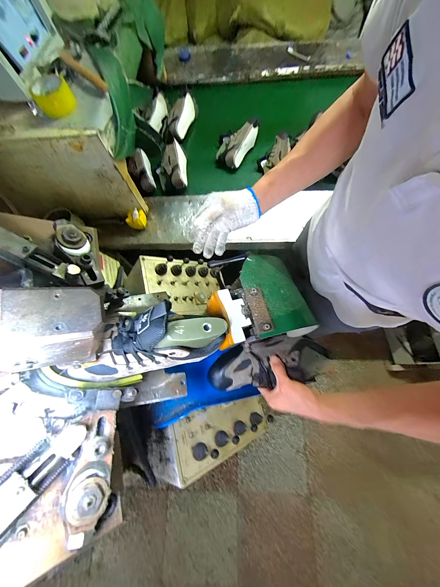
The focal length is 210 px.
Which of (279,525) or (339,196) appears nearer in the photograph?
(339,196)

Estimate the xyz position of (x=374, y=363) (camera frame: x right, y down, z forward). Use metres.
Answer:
(0.943, 0.426, 1.291)

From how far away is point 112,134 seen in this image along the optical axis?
0.631 m

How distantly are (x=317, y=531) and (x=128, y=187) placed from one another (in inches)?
71.70

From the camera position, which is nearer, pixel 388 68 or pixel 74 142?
pixel 388 68

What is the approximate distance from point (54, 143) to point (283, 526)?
6.108ft

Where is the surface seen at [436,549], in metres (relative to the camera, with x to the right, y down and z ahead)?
(1.090, 1.284, 1.066)

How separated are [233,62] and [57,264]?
1456 millimetres

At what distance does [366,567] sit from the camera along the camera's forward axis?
40.80 inches

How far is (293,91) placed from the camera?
1080 millimetres

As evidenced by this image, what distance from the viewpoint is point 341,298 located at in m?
0.471

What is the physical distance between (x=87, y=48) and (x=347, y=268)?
3.305ft

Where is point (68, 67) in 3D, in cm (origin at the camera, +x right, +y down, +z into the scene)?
(-43.3, -64.3, 60.4)

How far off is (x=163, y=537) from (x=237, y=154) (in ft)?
6.315

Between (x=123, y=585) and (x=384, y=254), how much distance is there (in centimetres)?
181.1

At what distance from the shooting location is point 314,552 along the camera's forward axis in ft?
3.460

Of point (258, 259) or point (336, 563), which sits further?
point (336, 563)

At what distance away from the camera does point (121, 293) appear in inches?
14.47

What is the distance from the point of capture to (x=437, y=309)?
8.40 inches

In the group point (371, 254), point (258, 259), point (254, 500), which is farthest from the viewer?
point (254, 500)

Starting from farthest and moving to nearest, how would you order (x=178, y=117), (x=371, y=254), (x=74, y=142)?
1. (x=178, y=117)
2. (x=74, y=142)
3. (x=371, y=254)

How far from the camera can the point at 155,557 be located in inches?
42.30

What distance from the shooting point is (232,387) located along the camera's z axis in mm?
474
